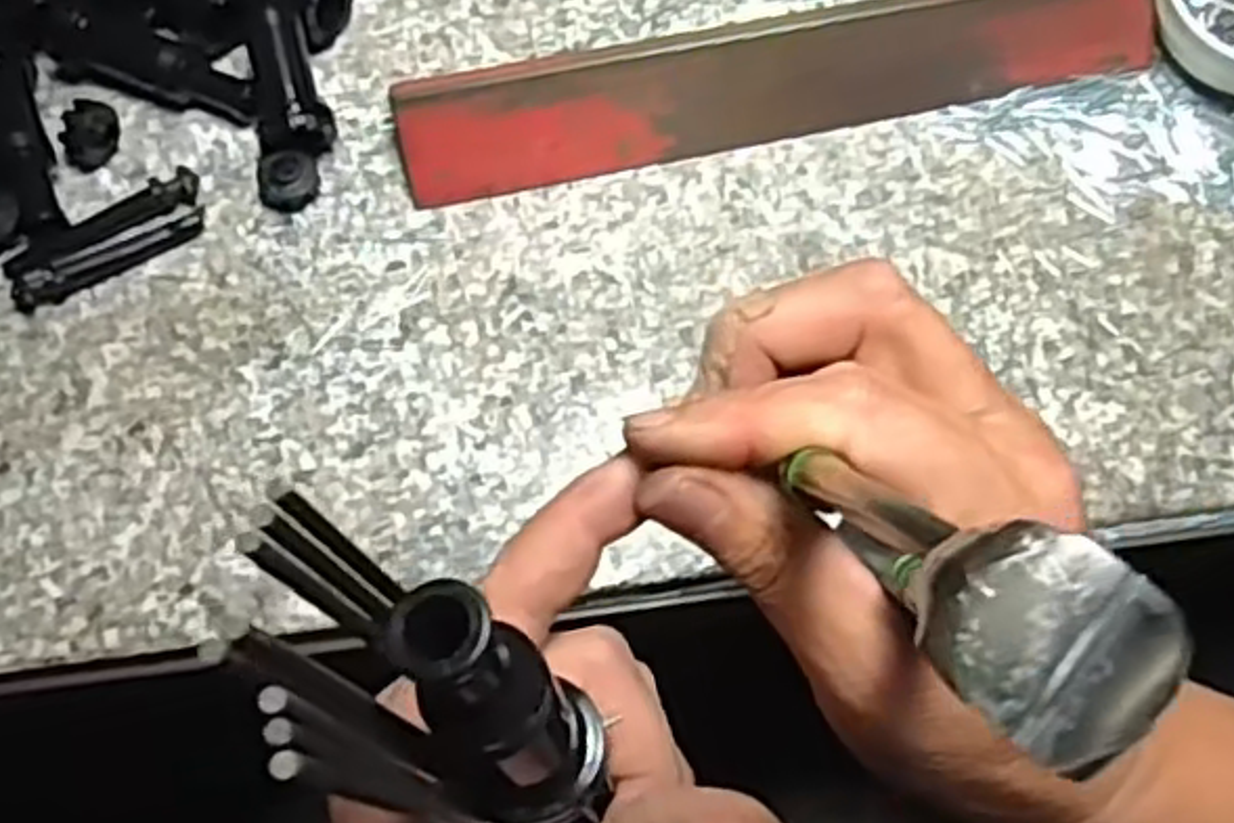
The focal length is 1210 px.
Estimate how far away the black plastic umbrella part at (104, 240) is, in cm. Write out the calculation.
Edges: (7, 284), (200, 201)
Physical size ~ 6.4 cm
Size in pixels = sqrt((200 - 7)**2 + (284 - 201)**2) = 210 px
Distance from the camera = focal length * physical size / size in pixels = 1210 * 6.4 / 210 = 36.9 cm
